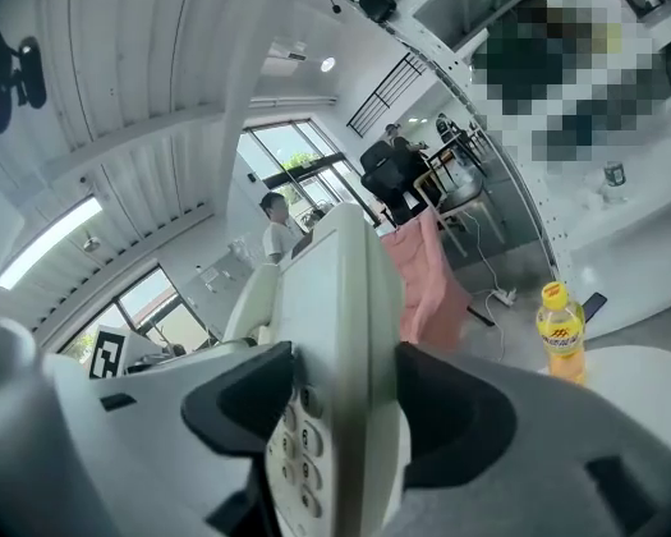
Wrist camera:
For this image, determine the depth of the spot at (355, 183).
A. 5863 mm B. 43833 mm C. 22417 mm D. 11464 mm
A. 5863 mm
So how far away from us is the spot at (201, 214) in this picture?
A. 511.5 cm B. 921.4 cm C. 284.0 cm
C. 284.0 cm
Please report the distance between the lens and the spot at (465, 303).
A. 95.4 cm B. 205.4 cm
A. 95.4 cm
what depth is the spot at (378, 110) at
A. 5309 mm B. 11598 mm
A. 5309 mm
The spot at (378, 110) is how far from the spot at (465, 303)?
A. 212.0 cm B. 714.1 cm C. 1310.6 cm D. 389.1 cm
B. 714.1 cm
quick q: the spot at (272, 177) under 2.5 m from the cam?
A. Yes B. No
B. No
